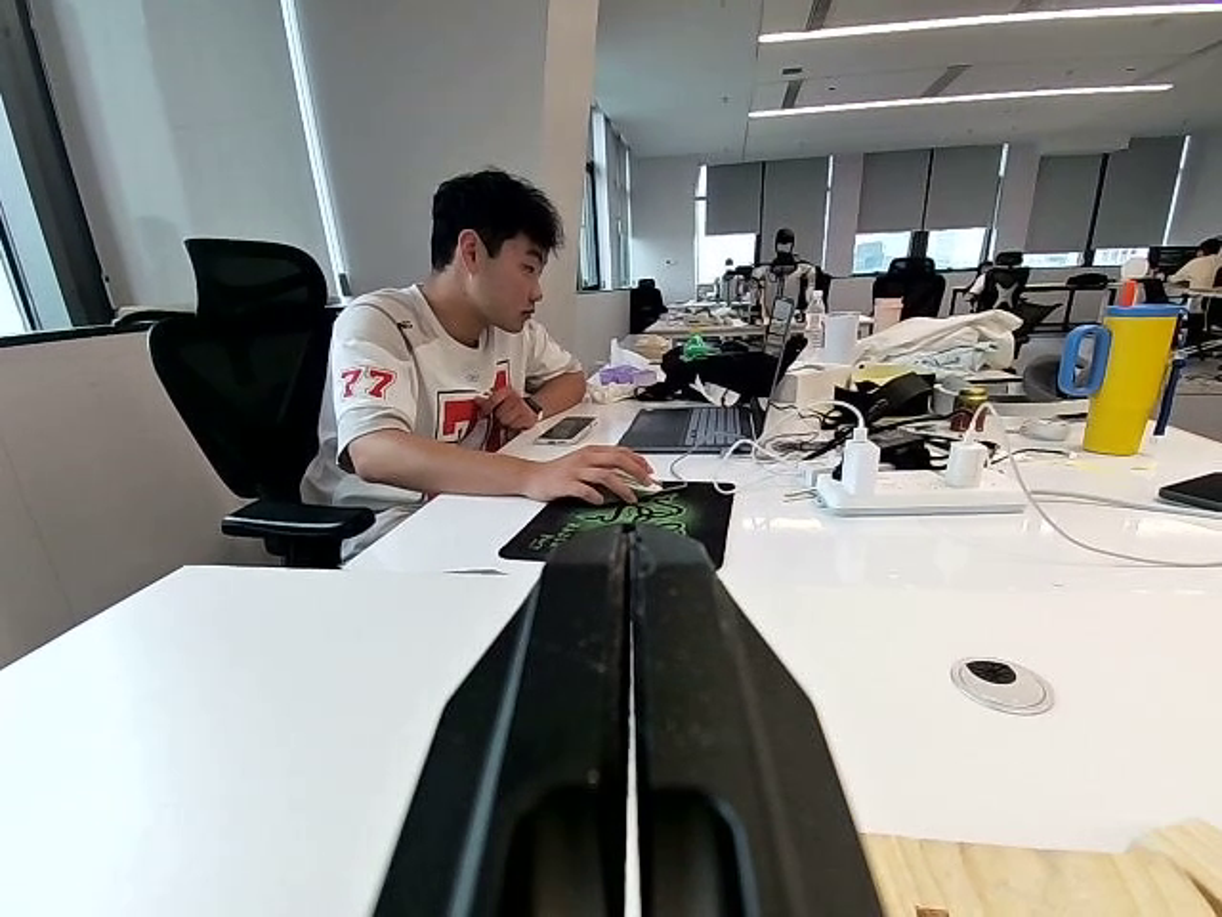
[request] What is the maximum extent of the yellow cup @ (1135, 339) (cm)? Number only.
[reply] 20.2
